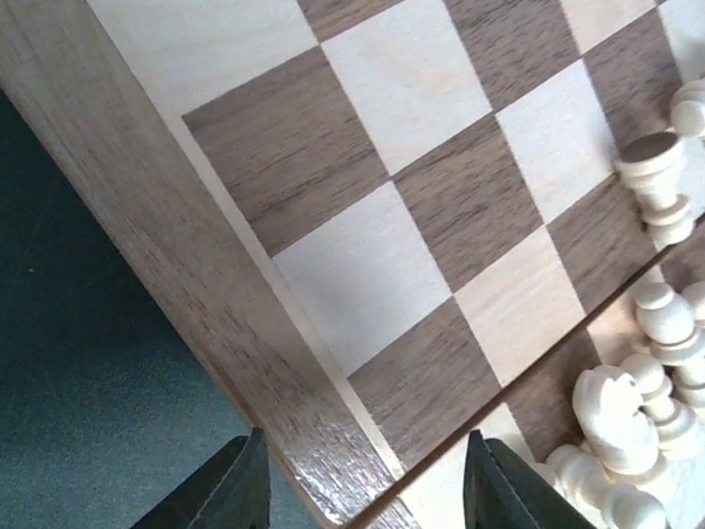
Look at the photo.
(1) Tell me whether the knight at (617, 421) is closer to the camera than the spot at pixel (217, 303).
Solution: Nope.
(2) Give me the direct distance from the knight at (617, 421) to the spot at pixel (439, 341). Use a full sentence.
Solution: The real-world distance between the knight at (617, 421) and the spot at pixel (439, 341) is approximately 0.05 m.
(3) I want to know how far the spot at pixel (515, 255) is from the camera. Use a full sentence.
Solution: The estimated depth of the spot at pixel (515, 255) from the camera is 0.13 m.
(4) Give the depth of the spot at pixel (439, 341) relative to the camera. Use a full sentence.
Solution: Seen from the camera, the spot at pixel (439, 341) lies at a depth of 0.12 m.
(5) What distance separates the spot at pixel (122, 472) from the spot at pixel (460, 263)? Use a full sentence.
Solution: The spot at pixel (460, 263) lies at a distance from the spot at pixel (122, 472) of about 0.09 m.
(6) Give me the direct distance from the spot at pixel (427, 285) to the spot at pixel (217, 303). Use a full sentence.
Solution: The vector from the spot at pixel (427, 285) to the spot at pixel (217, 303) has a length of 0.05 m.
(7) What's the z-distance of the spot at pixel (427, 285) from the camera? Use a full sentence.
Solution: The camera's distance to the spot at pixel (427, 285) comes out to 0.12 m.
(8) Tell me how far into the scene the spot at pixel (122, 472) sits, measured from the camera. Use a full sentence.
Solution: The depth at the spot at pixel (122, 472) is 0.12 m.
